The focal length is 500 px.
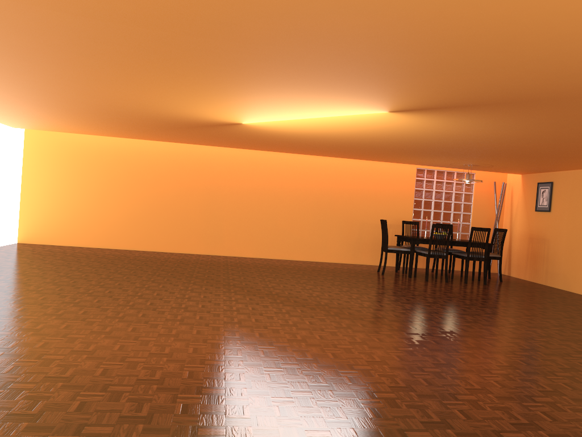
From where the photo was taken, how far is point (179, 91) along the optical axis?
13.0 feet

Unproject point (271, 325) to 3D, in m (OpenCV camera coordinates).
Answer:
(-0.15, 0.79, 3.74)

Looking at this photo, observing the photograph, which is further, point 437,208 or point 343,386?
point 437,208

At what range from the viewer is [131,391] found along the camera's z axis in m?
2.27

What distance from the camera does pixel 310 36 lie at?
2.44m

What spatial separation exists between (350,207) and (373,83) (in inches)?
209

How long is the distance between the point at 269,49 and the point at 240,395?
69.4 inches

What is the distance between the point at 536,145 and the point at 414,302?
207cm

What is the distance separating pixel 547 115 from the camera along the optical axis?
149 inches

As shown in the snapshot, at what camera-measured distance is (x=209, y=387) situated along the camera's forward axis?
2402 mm

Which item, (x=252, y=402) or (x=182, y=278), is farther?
(x=182, y=278)

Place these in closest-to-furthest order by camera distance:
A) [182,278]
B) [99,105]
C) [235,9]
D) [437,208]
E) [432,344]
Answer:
[235,9], [432,344], [99,105], [182,278], [437,208]

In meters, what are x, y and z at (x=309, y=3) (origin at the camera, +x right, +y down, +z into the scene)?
(0.08, -0.87, 2.05)

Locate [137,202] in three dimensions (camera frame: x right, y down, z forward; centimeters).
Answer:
(-244, -26, 801)

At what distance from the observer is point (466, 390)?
2.64 m

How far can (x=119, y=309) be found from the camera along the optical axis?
3.85 m

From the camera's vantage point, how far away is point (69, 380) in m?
2.35

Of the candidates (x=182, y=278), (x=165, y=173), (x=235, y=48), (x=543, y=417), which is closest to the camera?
(x=543, y=417)

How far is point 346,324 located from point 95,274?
2.92m

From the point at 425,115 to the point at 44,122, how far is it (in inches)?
190

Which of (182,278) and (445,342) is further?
(182,278)

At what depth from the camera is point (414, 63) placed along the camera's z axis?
8.99ft

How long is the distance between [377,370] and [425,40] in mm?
1772
